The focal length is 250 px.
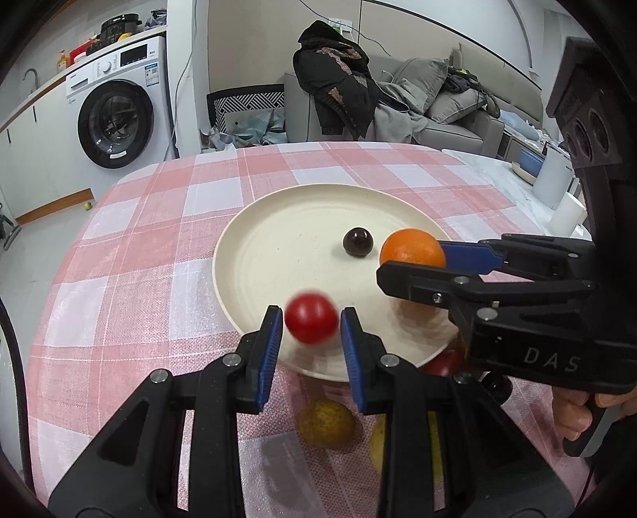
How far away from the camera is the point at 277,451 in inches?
3.86

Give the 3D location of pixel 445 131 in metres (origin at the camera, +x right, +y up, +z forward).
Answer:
(0.741, 0.652, 1.092)

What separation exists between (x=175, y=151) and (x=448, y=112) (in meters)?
1.600

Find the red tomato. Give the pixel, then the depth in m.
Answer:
(311, 319), 0.116 m

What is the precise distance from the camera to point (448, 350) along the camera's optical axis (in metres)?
0.125

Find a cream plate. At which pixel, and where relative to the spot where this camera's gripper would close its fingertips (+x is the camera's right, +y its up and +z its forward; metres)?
[279,239], offset (-0.028, 0.043, 0.082)

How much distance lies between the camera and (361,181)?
1.040ft

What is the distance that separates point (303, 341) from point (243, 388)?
0.055m

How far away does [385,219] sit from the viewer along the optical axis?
0.785 ft

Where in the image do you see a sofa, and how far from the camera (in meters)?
(448, 138), 1.109 meters

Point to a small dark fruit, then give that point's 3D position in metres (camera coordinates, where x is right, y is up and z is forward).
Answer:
[357, 241], at (0.037, 0.006, 0.194)

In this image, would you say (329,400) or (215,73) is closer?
(329,400)

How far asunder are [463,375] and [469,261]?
0.084m

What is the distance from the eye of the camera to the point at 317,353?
0.138 m

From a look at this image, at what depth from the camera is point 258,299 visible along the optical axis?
0.169 meters

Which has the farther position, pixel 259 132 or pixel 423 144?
pixel 259 132

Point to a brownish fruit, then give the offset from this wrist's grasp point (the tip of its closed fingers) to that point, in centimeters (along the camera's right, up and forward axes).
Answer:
(327, 423), offset (0.8, -4.6, -3.8)

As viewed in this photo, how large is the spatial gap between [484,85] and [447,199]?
91.94 inches

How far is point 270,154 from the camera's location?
37.4 centimetres

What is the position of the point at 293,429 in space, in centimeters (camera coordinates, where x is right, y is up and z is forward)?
(-1.0, -10.0, 10.9)

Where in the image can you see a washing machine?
[120,120]

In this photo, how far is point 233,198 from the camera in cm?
27.2

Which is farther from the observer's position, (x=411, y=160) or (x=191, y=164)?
(x=411, y=160)
